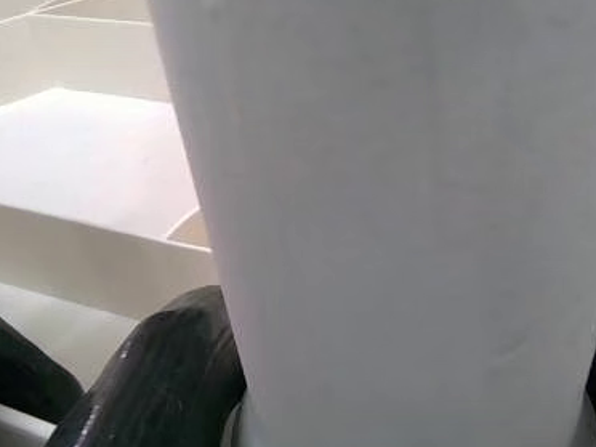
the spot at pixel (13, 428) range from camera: 12.1 centimeters
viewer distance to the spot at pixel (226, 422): 6.9 centimeters
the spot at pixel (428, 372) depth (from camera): 5.5 centimeters
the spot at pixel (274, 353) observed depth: 6.0 centimeters
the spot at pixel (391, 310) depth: 5.3 centimeters
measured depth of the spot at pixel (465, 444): 5.8 centimeters
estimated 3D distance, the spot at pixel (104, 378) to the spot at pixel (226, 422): 1.3 centimeters
